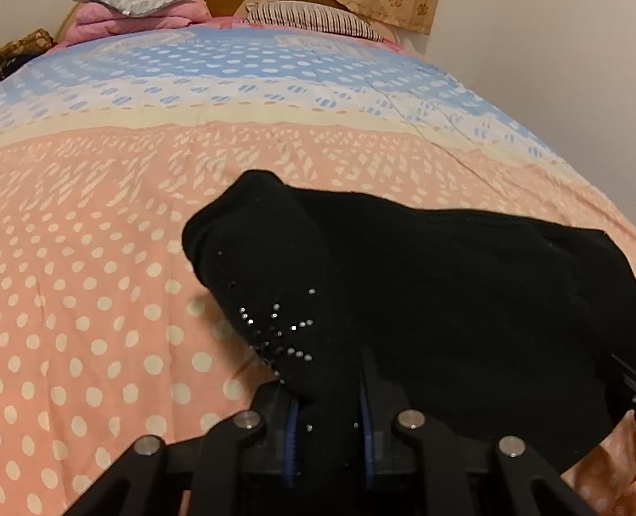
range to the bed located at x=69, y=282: 166 mm.
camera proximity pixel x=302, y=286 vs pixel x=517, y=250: Pixel x=302, y=286.
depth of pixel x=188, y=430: 126 mm.
